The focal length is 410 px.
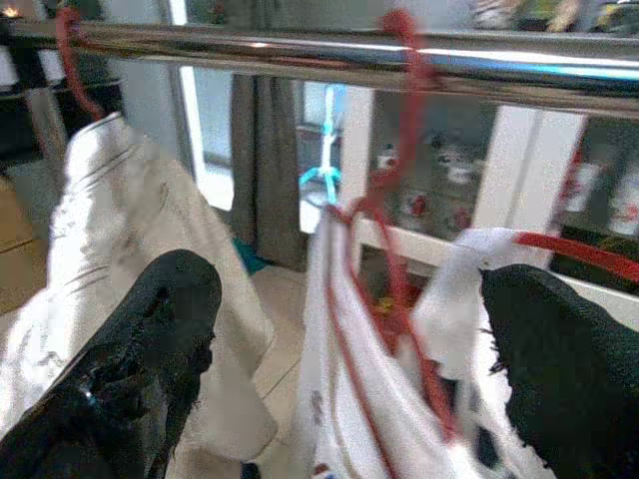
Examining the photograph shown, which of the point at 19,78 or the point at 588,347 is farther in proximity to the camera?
the point at 19,78

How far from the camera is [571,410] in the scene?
0.235 ft

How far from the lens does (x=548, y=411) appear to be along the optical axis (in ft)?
0.25

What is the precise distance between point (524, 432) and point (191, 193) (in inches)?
16.92

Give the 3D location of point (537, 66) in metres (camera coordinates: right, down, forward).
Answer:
(0.069, -0.053, 0.125)

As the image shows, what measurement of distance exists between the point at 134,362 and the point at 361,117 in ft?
2.76

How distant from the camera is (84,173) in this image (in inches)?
11.27

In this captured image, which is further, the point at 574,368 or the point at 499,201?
the point at 499,201

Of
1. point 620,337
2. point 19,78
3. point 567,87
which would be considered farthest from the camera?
point 19,78

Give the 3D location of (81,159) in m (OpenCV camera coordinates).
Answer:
(-0.168, -0.054, 0.288)

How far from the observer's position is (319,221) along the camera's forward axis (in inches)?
12.53

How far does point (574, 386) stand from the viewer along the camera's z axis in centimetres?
7.1

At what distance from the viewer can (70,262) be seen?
0.865ft

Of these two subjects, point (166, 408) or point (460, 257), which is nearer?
point (166, 408)

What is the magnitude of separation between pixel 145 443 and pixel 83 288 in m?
0.24

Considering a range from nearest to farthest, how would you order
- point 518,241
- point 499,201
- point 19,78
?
1. point 518,241
2. point 19,78
3. point 499,201

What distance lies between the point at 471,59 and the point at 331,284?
0.19m

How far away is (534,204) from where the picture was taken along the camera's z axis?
0.73 metres

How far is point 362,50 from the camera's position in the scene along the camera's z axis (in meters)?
0.15

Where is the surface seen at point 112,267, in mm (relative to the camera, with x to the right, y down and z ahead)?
(-149, 24, 295)

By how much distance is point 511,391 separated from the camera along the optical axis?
88 millimetres

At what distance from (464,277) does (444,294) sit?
29mm
